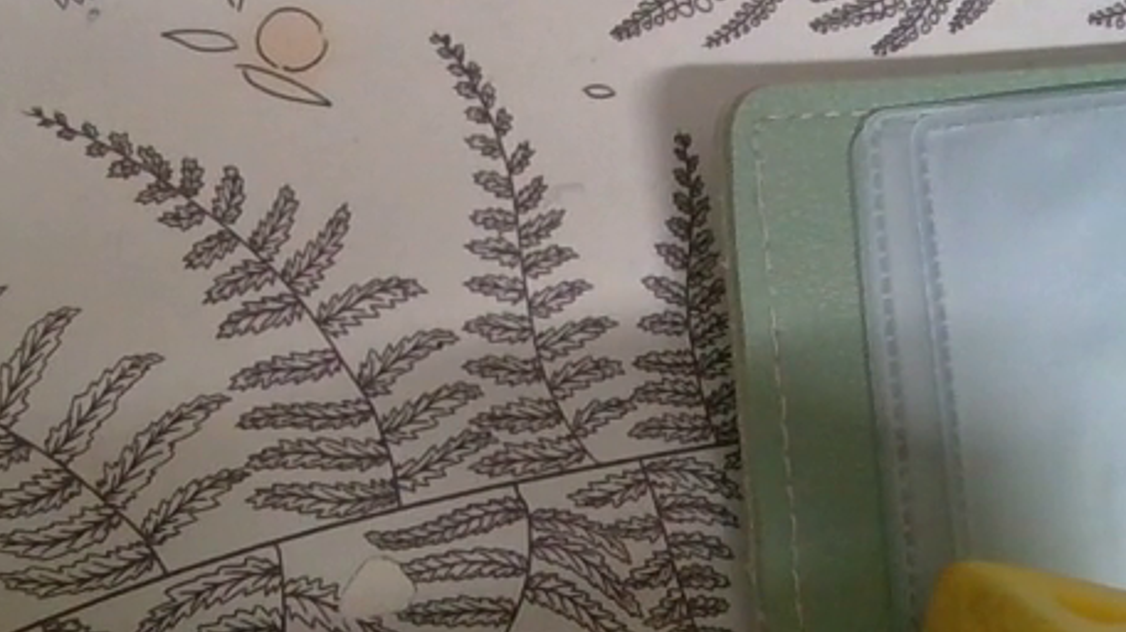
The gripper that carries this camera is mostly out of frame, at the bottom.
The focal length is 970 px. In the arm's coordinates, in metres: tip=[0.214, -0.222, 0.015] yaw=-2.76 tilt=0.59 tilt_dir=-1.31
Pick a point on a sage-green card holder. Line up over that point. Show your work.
Sage-green card holder: at (971, 324)
Where the gripper would land: (443, 606)
Offset right in the picture ≈ 0.057 m
Offset up in the picture ≈ 0.028 m
Picture right, in the arm's axes = (cos(yaw), sin(yaw)) = (cos(-2.76), sin(-2.76)) = (-0.928, -0.372)
Picture up, in the arm's axes = (-sin(yaw), cos(yaw)) = (0.372, -0.928)
Move = offset right · picture right + offset up · picture up = 0.057 · (-0.928, -0.372) + 0.028 · (0.372, -0.928) = (-0.042, -0.047) m
New position = tip + move = (0.214, -0.222) + (-0.042, -0.047) = (0.172, -0.269) m
Length of the move = √((-0.042)² + (-0.047)²) = 0.063 m
Lined up before moving (within 0.02 m)? 0.063 ≥ 0.02, so no
